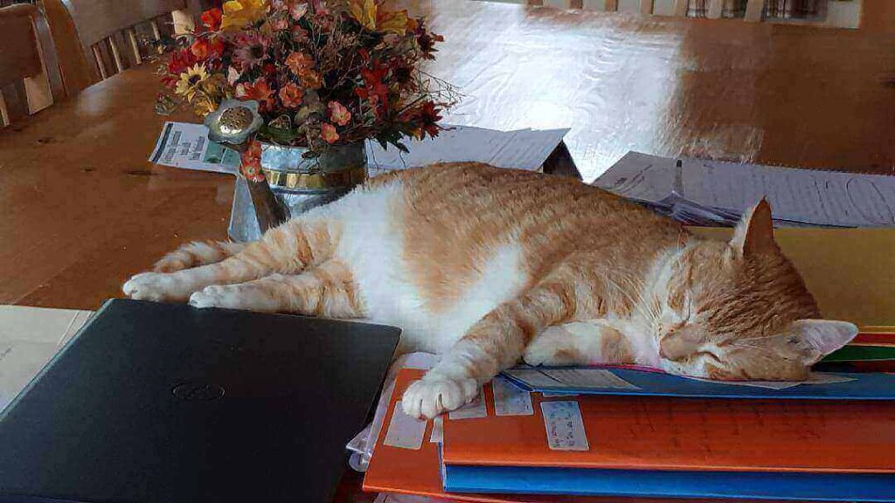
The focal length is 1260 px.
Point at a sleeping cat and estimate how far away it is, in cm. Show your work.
Position in the image: (521, 281)
Edges: (135, 276), (854, 329)
Size in pixels = sqrt((854 - 135)^2 + (329 - 276)^2) = 721 px
Physical size: about 54.7 cm
Depth = focal length * physical size / size in pixels = 1260 * 54.7 / 721 = 95.6 cm
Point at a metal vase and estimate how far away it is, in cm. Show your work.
Position in the image: (294, 186)
Edges: (230, 217), (364, 150)
Size in pixels = sqrt((364 - 230)^2 + (217 - 150)^2) = 150 px
Physical size: about 11.8 cm
Depth = focal length * physical size / size in pixels = 1260 * 11.8 / 150 = 99.1 cm
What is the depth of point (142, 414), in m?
0.747
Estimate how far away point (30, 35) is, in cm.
131.4
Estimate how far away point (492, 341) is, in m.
0.837
